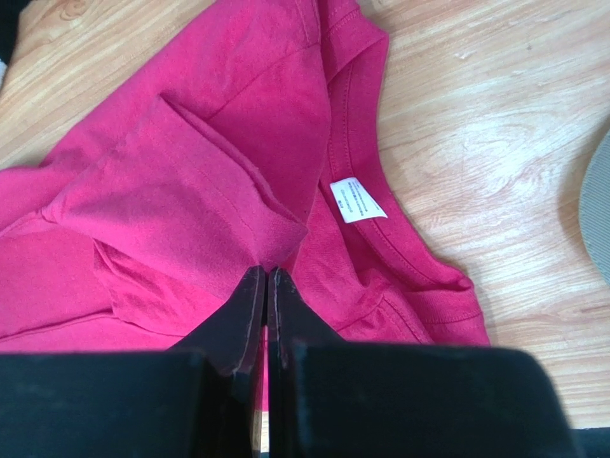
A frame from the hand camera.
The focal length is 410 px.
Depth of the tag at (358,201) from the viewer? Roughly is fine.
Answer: 23 centimetres.
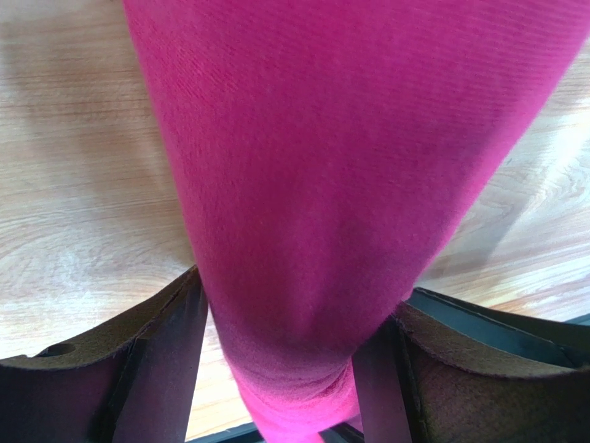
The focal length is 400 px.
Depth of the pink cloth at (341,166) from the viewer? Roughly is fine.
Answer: 10 centimetres.
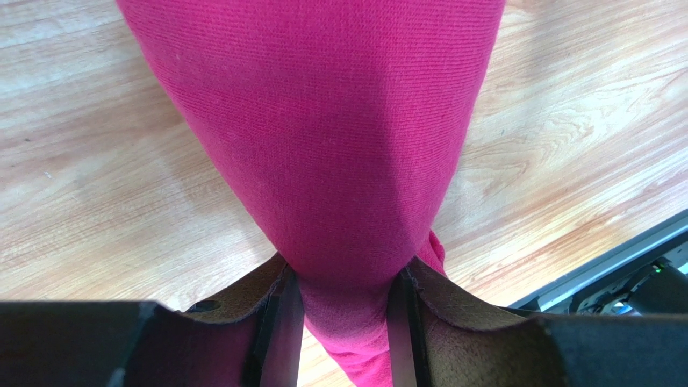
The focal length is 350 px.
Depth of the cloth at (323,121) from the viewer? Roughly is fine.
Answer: 7 centimetres.
